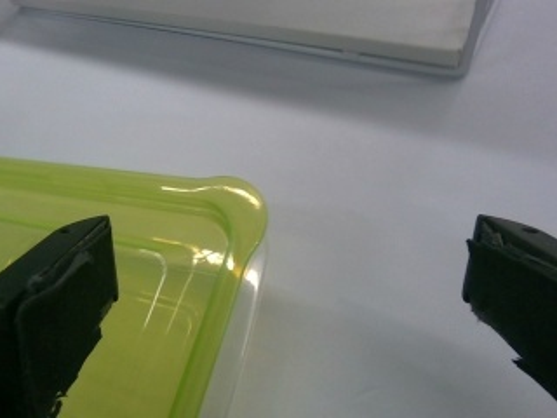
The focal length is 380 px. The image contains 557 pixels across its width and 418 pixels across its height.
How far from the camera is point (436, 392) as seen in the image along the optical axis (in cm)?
12.5

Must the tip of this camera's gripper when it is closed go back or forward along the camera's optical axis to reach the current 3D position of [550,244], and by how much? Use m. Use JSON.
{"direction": "back", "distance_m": 0.034}

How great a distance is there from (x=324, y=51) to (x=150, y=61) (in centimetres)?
11.9

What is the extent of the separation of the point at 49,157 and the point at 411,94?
209 mm

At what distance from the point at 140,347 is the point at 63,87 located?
20.0 centimetres

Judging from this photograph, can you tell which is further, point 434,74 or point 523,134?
point 434,74

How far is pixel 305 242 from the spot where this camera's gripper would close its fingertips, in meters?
0.05

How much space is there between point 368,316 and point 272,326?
0.118 ft

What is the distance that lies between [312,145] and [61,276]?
141 millimetres

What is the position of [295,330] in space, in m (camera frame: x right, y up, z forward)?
(0.006, -0.046, 0.143)

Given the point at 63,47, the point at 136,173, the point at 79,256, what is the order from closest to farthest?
the point at 79,256 → the point at 136,173 → the point at 63,47

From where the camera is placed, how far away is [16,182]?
0.687 feet

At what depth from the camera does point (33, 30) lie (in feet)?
1.01

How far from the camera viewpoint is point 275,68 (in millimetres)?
226

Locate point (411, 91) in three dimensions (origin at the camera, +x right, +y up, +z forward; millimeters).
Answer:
(68, 60, 198)

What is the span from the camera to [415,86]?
199 mm

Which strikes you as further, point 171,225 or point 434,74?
point 434,74

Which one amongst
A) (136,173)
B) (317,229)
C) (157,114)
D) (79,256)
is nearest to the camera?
(79,256)

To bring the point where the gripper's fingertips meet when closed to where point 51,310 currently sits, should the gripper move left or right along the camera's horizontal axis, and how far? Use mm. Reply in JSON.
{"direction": "left", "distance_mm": 42}

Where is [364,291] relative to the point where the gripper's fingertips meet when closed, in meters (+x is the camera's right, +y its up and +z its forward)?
(0.030, -0.023, 0.034)

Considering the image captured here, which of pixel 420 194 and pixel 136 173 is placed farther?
pixel 136 173

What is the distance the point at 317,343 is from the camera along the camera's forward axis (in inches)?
5.46

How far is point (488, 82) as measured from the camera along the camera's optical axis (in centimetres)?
19.3

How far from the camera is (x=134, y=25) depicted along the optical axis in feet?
0.92

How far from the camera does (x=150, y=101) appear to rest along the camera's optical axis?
230 mm

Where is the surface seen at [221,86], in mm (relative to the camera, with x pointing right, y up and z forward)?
(-34, 74, 225)

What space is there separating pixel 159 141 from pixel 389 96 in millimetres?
126
